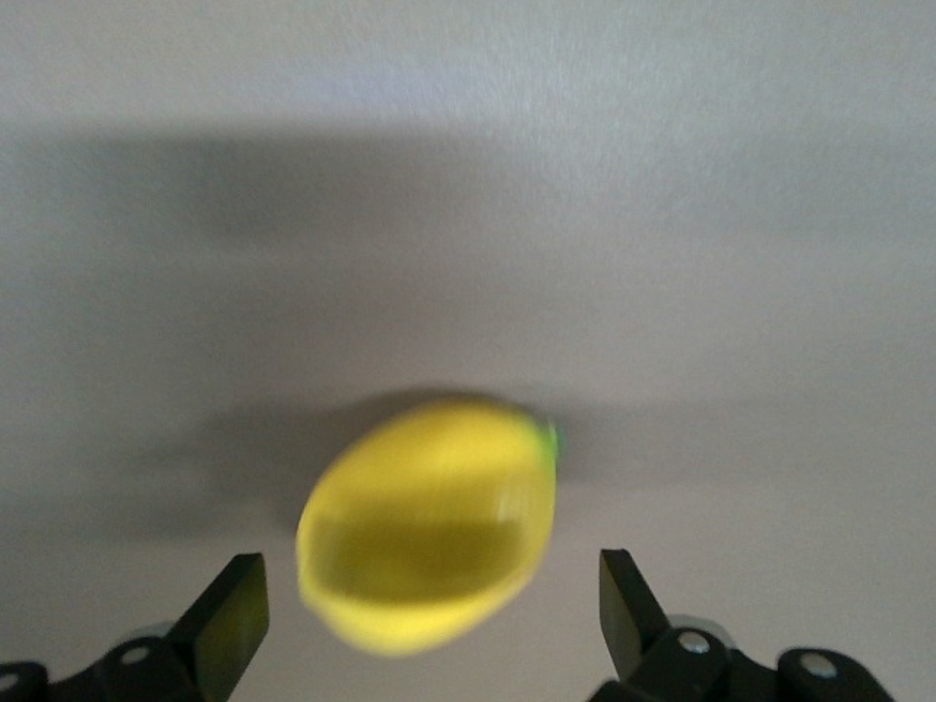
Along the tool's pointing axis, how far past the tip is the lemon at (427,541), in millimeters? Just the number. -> 10
